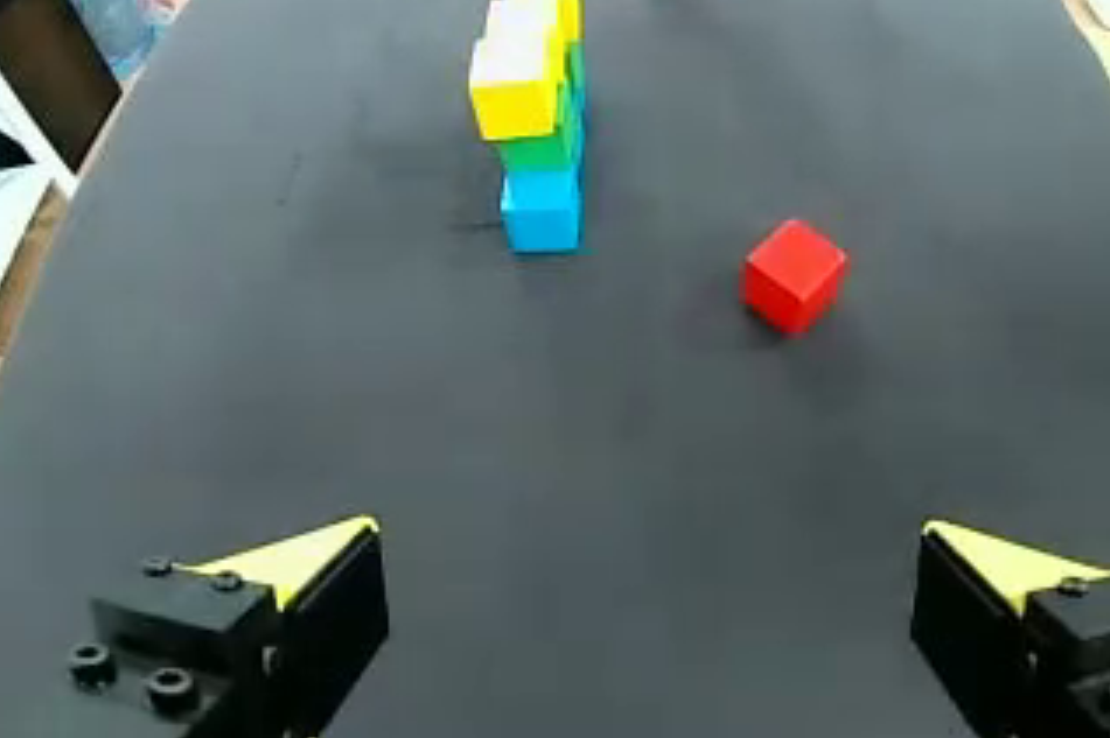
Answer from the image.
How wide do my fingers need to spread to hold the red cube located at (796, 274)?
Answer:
4.2 cm
